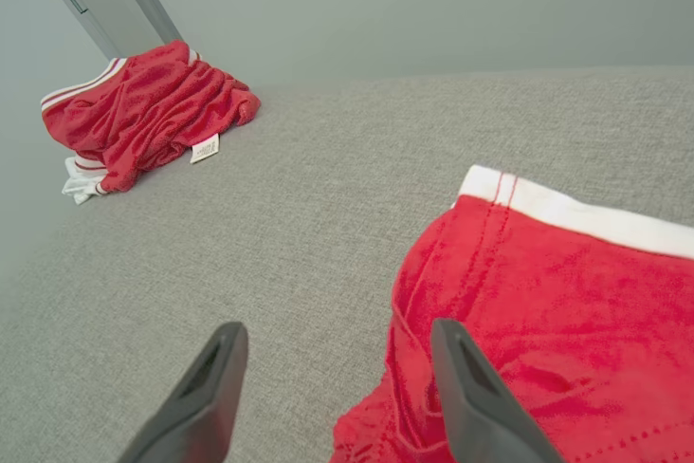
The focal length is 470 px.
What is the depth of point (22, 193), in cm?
78.8
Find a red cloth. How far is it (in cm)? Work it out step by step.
Location: (159, 101)
Edge pixels: (74, 150), (217, 69)
Size in the image = √((217 - 74)² + (150 - 69)²) = 164 px
Real size ≈ 15.2 cm
Distance from the camera = focal length × real size / size in the image = 470 × 15.2 / 164 = 43.6 cm
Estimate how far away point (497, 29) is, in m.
0.560
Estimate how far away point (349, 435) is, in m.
0.146
